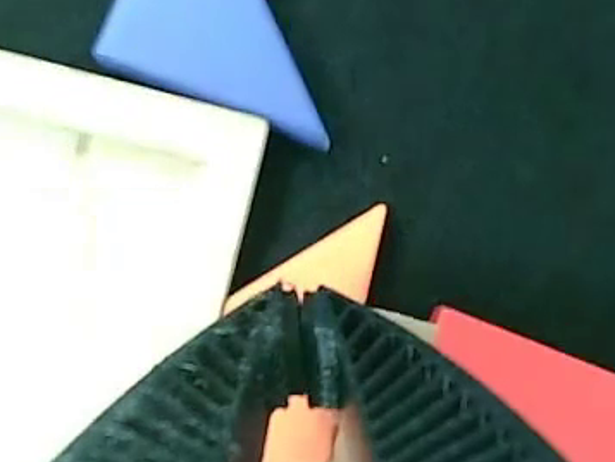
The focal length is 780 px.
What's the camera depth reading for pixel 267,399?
114 millimetres or so.
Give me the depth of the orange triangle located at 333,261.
I'd say 146 millimetres.
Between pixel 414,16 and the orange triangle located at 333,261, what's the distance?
Straight line: 53 millimetres.
